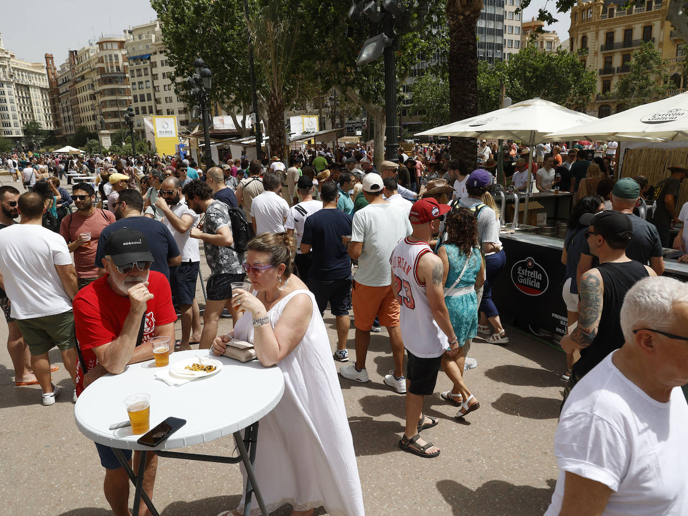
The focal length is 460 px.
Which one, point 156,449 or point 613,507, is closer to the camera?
point 613,507

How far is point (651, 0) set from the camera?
50727mm

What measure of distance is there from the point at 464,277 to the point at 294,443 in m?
1.82

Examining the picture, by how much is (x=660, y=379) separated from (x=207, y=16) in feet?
94.2

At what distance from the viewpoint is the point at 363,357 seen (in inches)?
177

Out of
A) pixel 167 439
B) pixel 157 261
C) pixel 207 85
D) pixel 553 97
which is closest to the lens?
pixel 167 439

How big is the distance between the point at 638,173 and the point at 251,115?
24.3m

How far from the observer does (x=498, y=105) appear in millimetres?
50575

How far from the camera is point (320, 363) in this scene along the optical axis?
236 centimetres

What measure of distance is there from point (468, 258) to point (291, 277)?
1614mm

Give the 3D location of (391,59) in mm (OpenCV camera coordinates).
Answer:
(774, -3194, 7452)

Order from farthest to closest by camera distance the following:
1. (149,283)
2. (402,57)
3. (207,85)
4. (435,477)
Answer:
(402,57), (207,85), (435,477), (149,283)

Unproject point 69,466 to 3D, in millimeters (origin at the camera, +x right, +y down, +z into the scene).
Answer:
(-2013, 1525, 3442)

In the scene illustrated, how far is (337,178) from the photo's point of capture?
8.87 m

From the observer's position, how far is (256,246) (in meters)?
2.37

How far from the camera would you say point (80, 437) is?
3822 mm

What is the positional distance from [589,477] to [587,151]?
1612 cm

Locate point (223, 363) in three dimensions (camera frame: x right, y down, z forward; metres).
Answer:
(-0.62, 0.54, 2.41)

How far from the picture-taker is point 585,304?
262 cm

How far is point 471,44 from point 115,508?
33.3 ft

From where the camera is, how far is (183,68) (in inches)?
1080

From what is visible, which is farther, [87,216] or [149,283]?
[87,216]
